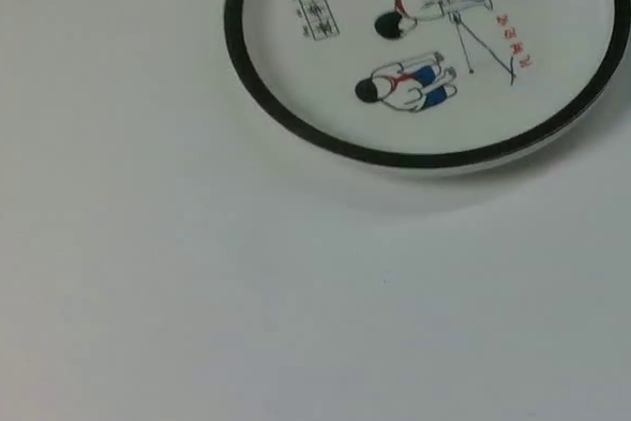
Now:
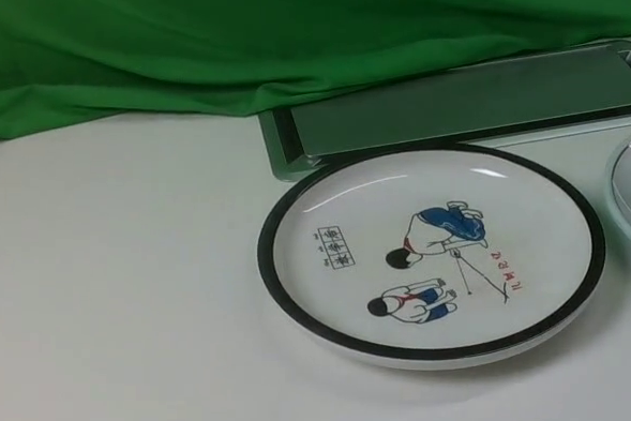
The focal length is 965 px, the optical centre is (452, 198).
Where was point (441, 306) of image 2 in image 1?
[439, 89]
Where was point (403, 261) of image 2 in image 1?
[394, 29]
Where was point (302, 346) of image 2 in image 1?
[283, 137]
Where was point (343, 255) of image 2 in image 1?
[325, 21]
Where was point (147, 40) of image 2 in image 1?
out of view
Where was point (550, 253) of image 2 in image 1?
[565, 17]
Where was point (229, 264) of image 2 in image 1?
[194, 28]
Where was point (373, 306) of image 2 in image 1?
[361, 90]
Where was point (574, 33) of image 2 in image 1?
out of view
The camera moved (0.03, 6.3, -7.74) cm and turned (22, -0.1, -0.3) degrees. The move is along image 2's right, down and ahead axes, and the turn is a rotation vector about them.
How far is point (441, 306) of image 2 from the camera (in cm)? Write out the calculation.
In image 1: (439, 89)
Lens distortion: small
Corrected for the turn = (439, 89) rotated by (-22, 0.1, 0.3) degrees = (440, 467)
Disparity in y = 467 - 306 = 161 px
Pixels from centre = 467 - 198 = 269 px
Depth = (focal length · move down - pixels from centre · move ahead) / disparity = (965 · 6.3 - 269 · (-7.74)) / 161 = (6079.5 - (-2082.06)) / 161 = 8161.56 / 161 = 50.7 cm
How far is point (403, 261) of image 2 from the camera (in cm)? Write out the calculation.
In image 1: (394, 29)
Lens distortion: small
Corrected for the turn = (394, 29) rotated by (-22, 0.1, 0.3) degrees = (395, 404)
Disparity in y = 404 - 261 = 143 px
Pixels from centre = 404 - 198 = 206 px
Depth = (focal length · move down - pixels from centre · move ahead) / disparity = (965 · 6.3 - 206 · (-7.74)) / 143 = (6079.5 - (-1594.44)) / 143 = 7673.94 / 143 = 53.7 cm
